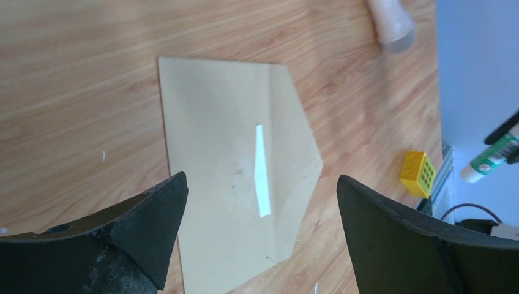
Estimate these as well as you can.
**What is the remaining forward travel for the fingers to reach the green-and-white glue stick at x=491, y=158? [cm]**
To be level with the green-and-white glue stick at x=491, y=158, the gripper must still advance 7.9 cm.

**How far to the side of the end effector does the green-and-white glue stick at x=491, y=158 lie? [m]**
Taken left-right from the claw, the green-and-white glue stick at x=491, y=158 is located 0.230 m right.

